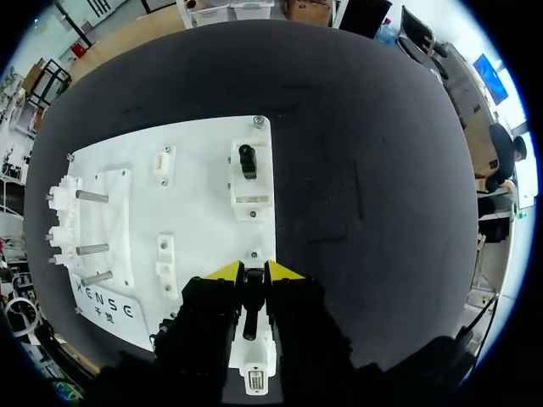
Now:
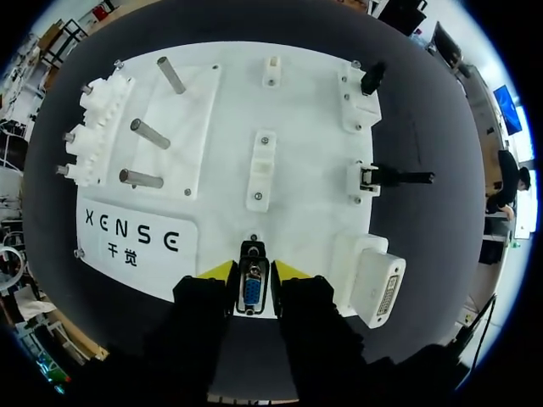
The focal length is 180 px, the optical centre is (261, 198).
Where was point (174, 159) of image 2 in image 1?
[114, 258]
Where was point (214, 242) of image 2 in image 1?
[152, 314]
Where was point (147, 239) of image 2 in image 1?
[115, 308]
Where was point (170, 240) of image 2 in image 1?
[127, 310]
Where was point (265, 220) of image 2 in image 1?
[177, 302]
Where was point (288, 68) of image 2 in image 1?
[181, 156]
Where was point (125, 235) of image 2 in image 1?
[102, 303]
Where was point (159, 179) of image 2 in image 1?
[109, 272]
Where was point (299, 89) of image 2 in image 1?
[190, 181]
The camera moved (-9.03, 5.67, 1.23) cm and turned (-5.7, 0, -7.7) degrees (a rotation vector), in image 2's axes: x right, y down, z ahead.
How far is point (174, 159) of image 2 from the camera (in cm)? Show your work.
Match in image 1: (114, 258)
Lens distortion: too large to triangulate
Depth by eye: about 12.0 cm
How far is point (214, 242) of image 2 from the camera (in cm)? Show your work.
Match in image 1: (152, 314)
Lens distortion: too large to triangulate
Depth by eye: about 12.6 cm
